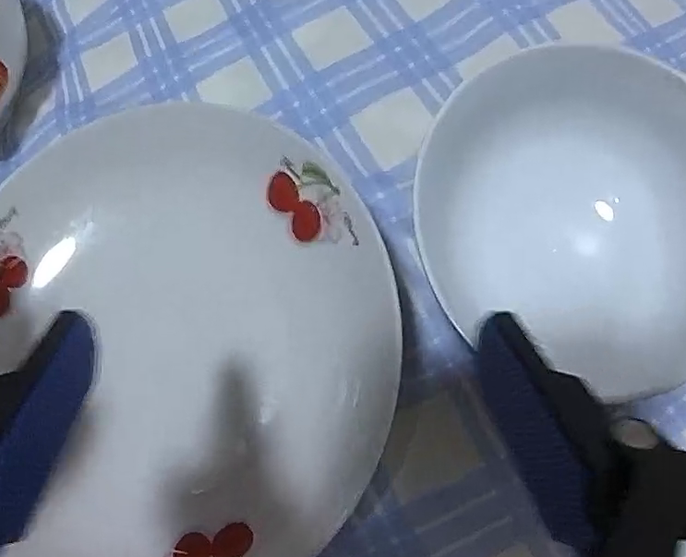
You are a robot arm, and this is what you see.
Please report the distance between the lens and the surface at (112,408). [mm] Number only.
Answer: 195
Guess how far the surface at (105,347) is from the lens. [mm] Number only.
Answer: 203
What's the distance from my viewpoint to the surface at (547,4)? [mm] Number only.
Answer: 225
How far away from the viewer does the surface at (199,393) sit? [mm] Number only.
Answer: 191
